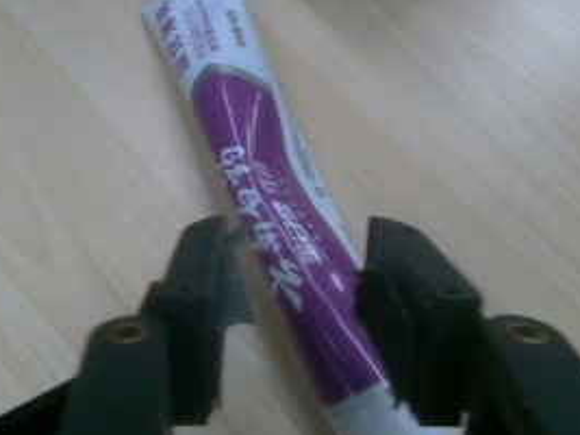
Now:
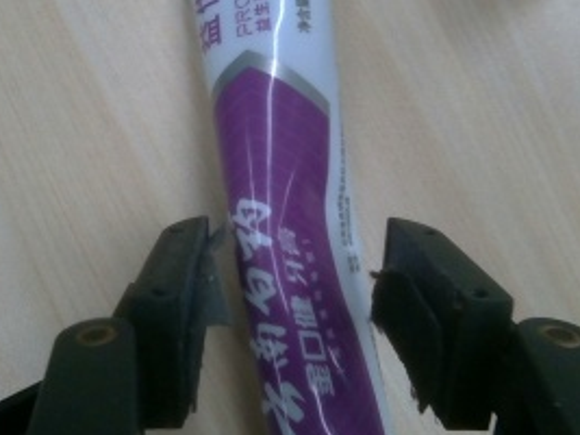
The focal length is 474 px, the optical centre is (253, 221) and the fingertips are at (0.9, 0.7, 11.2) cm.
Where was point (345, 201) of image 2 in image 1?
[303, 152]
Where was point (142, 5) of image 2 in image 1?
[134, 72]
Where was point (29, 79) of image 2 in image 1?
[64, 130]
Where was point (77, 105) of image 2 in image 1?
[100, 140]
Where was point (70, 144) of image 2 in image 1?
[100, 167]
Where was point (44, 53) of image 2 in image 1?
[72, 112]
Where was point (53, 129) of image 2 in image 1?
[86, 159]
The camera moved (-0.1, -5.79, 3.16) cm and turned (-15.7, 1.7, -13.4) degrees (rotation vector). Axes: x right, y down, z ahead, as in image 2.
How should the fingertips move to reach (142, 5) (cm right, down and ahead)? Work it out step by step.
In image 1: (134, 72)
Lens distortion: small
Corrected for the turn = (134, 72) rotated by (15.7, -1.7, 13.4) degrees = (161, -120)
Shift in y = -120 − 5 = -125 px
Pixels from centre = -120 − 221 = -341 px
Depth = (focal length × move down − pixels from centre × move ahead) ÷ shift = (474 × (-5.79) − (-341) × 3.16) ÷ (-125) = (-2744.46 − (-1077.56)) ÷ (-125) = -1666.9 ÷ (-125) = 13.3 cm
Right of the camera = (x − centre x) × depth ÷ focal length = (142 − 253) × 13.3 ÷ 474 = -3.1 cm
Down from the camera = (y − centre y) × depth ÷ focal length = (5 − 221) × 13.3 ÷ 474 = -6.1 cm
Offset = (right, down, depth) − fingertips = (-3.1, -6.1, 13.3) − (0.9, 0.7, 11.2) = (-4.0, -6.8, 2.1) cm
Between the fingers? no
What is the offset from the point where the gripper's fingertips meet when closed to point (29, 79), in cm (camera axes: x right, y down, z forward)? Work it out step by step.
In image 1: (64, 130)
Lens distortion: small
Corrected for the turn = (64, 130) rotated by (15.7, -1.7, 13.4) degrees = (71, -68)
Shift in y = -68 − 79 = -147 px
Pixels from centre = -68 − 221 = -289 px
Depth = (focal length × move down − pixels from centre × move ahead) ÷ shift = (474 × (-5.79) − (-289) × 3.16) ÷ (-147) = (-2744.46 − (-913.24)) ÷ (-147) = -1831.22 ÷ (-147) = 12.5 cm
Right of the camera = (x − centre x) × depth ÷ focal length = (29 − 253) × 12.5 ÷ 474 = -5.9 cm
Down from the camera = (y − centre y) × depth ÷ focal length = (79 − 221) × 12.5 ÷ 474 = -3.7 cm
Offset = (right, down, depth) − fingertips = (-5.9, -3.7, 12.5) − (0.9, 0.7, 11.2) = (-6.8, -4.4, 1.3) cm
Between the fingers? no
